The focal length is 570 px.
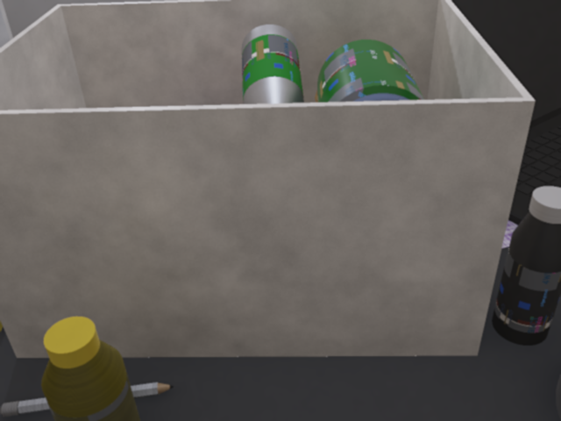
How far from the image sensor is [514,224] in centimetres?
60.4

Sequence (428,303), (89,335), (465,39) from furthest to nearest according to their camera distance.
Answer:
(465,39), (428,303), (89,335)

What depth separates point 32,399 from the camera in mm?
442

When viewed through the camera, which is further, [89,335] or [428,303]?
[428,303]

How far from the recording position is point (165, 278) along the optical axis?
16.68 inches

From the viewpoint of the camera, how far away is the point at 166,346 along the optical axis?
465 mm

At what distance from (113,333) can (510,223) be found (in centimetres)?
41.6

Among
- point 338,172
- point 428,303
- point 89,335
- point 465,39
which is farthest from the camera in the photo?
point 465,39

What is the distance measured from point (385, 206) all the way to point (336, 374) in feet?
0.50

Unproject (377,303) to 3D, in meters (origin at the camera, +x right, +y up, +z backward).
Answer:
(0.073, -0.071, -0.432)

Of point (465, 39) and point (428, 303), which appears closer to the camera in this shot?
point (428, 303)

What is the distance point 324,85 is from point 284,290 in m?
0.17

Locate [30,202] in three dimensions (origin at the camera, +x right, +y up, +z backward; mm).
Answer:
(-170, 6, -388)

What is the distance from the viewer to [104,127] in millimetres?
355

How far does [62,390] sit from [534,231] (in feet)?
1.11

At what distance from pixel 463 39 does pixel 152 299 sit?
1.067 ft

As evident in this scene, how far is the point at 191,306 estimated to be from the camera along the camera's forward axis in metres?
0.44

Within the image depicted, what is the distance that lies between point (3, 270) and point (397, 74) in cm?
32.5

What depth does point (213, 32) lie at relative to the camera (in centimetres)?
57.6

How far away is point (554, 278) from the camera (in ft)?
1.40

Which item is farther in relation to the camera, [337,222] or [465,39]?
[465,39]

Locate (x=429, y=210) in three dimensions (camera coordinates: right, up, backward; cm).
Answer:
(10.0, 0.0, -38.3)

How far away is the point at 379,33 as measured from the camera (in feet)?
1.88
